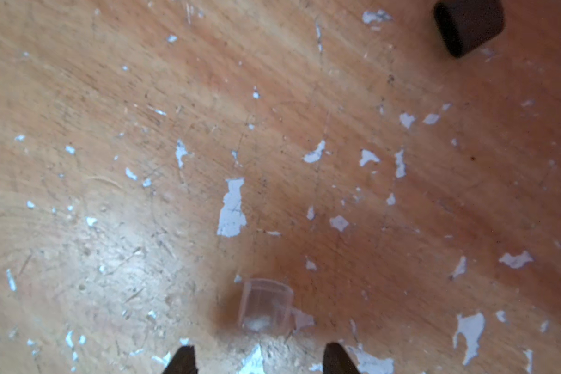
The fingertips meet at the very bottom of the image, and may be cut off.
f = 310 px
the dark cap @ column 467, row 17 lateral side relative to the gripper: Right
